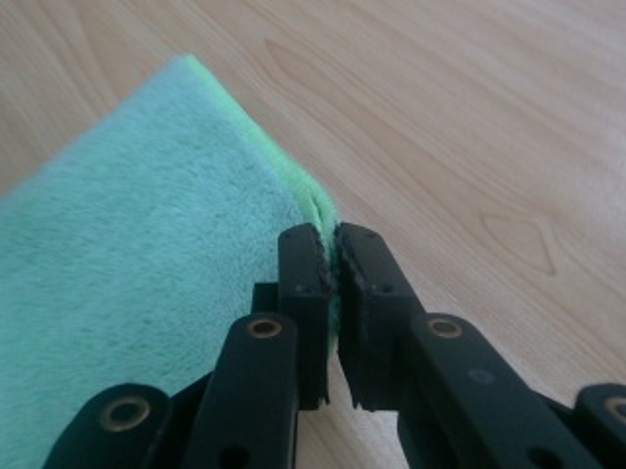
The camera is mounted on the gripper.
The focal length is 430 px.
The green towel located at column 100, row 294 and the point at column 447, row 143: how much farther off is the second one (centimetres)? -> 3.8 centimetres
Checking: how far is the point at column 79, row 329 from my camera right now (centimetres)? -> 13.0 centimetres
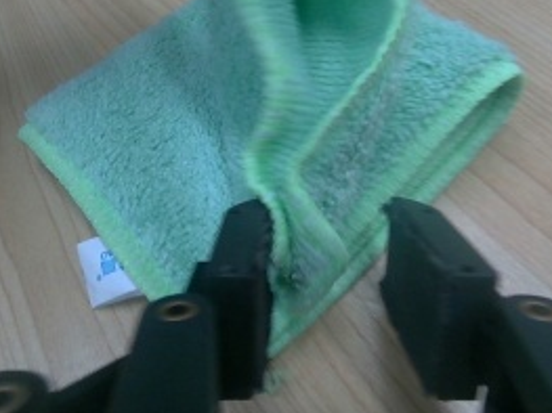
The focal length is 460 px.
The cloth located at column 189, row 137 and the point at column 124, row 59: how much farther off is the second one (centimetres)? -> 2.4 centimetres
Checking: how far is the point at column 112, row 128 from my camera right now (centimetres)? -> 16.3 centimetres
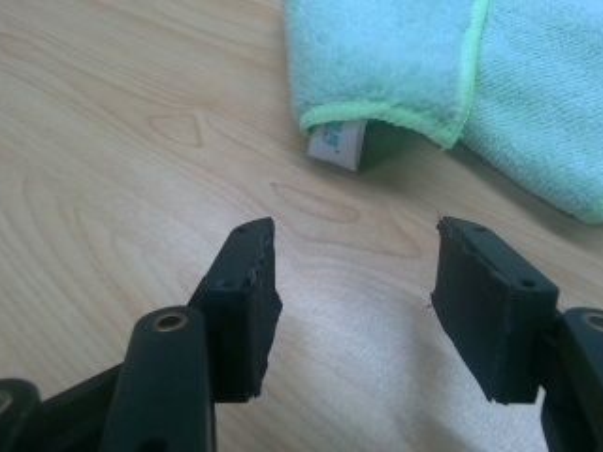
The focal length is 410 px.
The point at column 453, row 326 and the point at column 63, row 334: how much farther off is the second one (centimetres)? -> 4.9 centimetres
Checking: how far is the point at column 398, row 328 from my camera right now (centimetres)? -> 12.8 centimetres
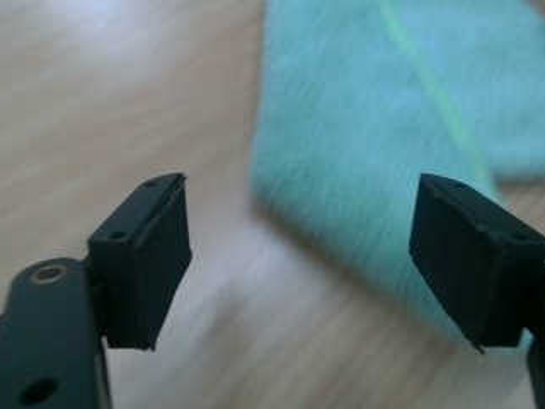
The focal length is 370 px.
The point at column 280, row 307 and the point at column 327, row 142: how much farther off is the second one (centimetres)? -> 2.9 centimetres
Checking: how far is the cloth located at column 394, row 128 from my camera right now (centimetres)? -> 17.3 centimetres
